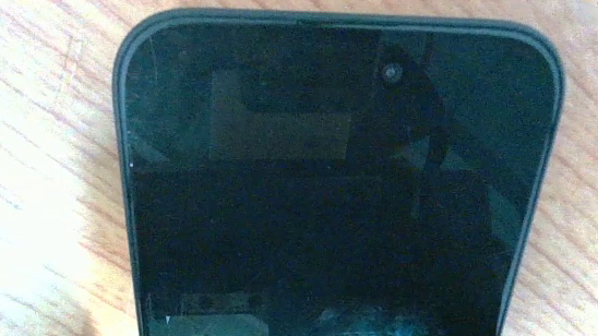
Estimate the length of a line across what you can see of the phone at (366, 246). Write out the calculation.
True size ≈ 7.3 cm
Opposite edges: (129, 244), (521, 248)
Size in pixels = √((521 − 129)² + (248 − 244)²) = 392 px
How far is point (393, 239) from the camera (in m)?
0.077
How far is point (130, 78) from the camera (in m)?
0.066
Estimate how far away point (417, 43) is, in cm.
6.5
